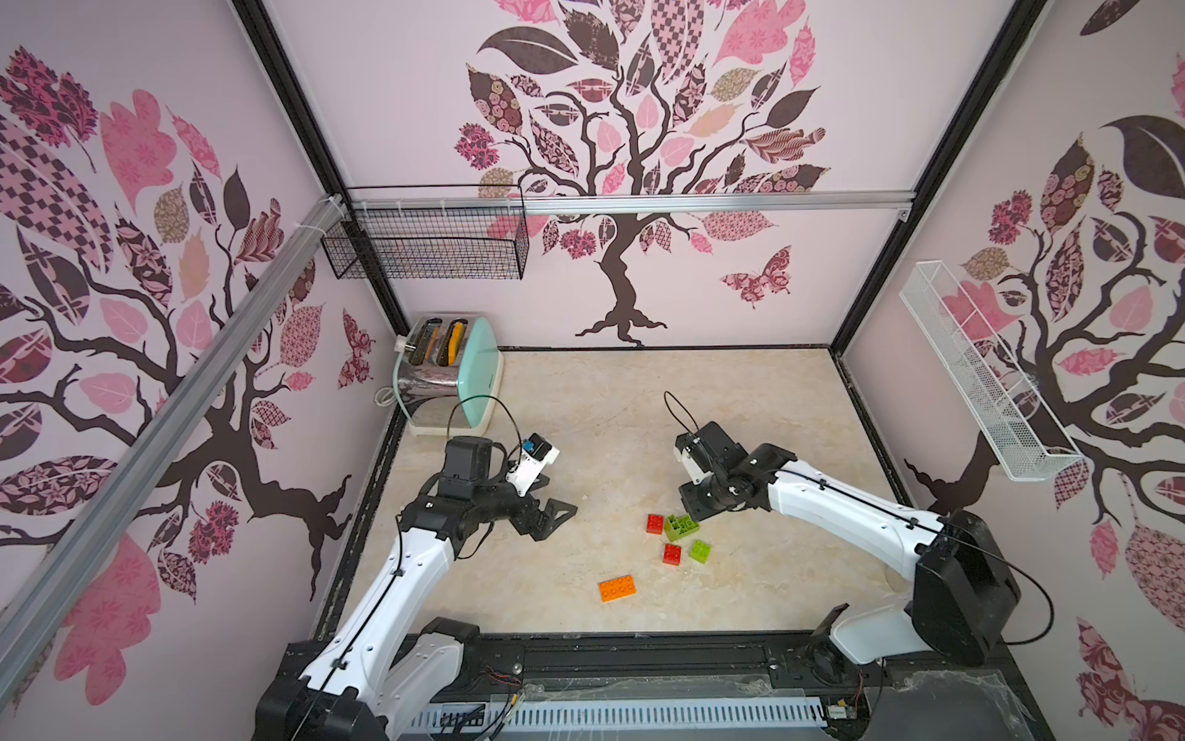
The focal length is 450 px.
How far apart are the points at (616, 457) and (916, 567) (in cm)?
65.6
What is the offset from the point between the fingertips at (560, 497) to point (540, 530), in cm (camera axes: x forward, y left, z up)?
-9.4, 2.2, -2.8
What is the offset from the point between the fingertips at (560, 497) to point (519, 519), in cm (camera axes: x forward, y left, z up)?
-8.4, 5.5, -1.4
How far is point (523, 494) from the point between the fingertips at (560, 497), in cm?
10.6
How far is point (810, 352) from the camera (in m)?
1.23
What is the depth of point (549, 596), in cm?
83.7
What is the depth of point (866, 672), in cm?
74.0
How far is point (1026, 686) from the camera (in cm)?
73.6
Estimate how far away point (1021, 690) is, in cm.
73.5
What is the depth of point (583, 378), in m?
1.18
